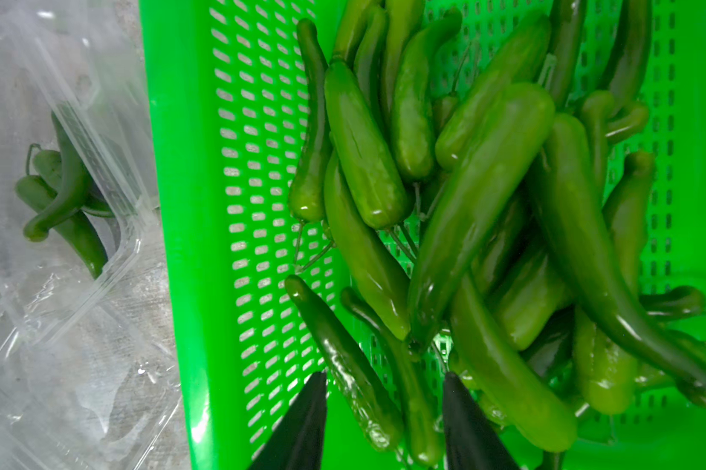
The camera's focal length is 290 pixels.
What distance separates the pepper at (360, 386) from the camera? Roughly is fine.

15 cm

